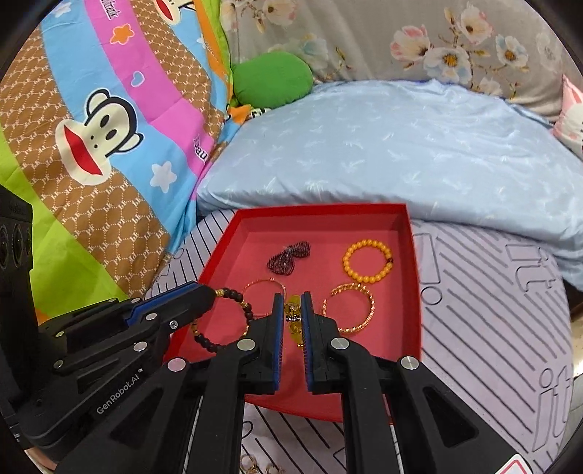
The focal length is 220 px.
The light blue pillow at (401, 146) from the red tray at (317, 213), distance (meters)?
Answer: Approx. 0.239 m.
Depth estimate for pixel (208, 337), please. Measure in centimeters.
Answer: Approx. 24.9 cm.
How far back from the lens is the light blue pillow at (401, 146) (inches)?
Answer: Approx. 14.5 in.
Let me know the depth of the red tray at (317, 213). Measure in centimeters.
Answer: Approx. 29.9 cm.
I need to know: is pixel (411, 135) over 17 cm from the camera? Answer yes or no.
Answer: Yes.
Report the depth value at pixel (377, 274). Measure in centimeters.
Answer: Approx. 24.3 cm.
